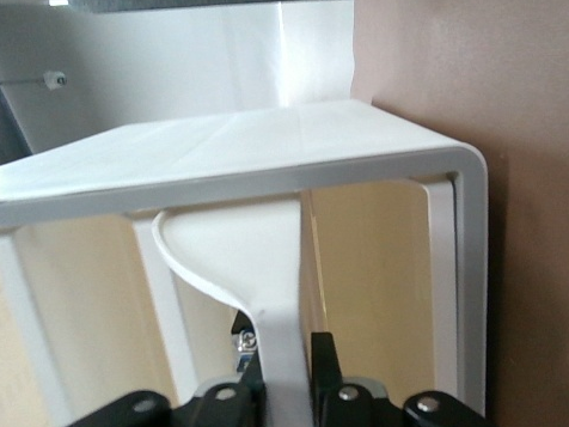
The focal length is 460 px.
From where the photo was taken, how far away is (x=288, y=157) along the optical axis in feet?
0.695

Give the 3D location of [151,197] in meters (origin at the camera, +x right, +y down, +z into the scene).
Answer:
(-0.055, -0.007, 0.199)

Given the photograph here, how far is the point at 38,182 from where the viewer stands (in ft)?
0.732

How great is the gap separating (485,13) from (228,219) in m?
0.153

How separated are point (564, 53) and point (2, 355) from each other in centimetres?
32.6

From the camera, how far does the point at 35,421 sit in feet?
1.011

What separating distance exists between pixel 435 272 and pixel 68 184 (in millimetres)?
175

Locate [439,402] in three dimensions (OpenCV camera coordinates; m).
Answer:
(0.037, 0.046, 0.109)

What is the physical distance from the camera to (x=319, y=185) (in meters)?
0.198

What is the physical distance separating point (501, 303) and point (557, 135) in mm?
95

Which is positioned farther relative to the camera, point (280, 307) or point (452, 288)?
point (452, 288)

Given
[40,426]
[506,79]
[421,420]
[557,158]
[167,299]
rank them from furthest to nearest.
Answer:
[40,426] > [167,299] > [506,79] > [557,158] > [421,420]

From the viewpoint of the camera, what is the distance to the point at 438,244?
0.724 ft

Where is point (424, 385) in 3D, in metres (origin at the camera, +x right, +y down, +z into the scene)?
(0.091, 0.111, 0.293)

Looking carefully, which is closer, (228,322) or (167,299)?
(167,299)

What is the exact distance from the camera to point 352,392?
119 mm

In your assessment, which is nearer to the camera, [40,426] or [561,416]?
[561,416]

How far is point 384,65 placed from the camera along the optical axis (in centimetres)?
43.6

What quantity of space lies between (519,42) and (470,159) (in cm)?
5.2

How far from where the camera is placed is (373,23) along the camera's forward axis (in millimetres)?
470

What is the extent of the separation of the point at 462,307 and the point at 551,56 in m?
0.124

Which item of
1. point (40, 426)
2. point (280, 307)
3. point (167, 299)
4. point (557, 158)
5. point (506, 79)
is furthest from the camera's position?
point (40, 426)

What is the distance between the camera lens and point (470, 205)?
8.06 inches
